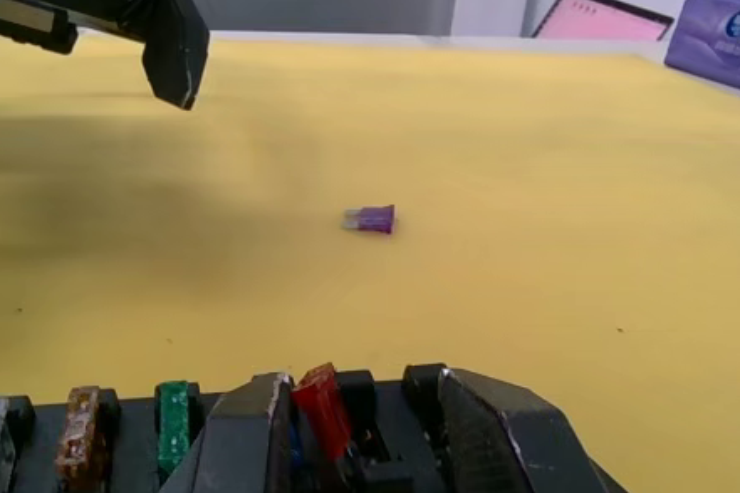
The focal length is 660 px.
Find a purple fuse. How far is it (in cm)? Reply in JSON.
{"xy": [370, 218], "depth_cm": 23.1}
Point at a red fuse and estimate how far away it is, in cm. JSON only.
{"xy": [323, 415], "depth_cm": 10.7}
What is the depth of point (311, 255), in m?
0.213
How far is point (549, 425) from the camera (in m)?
0.079
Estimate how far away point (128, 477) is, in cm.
11.0
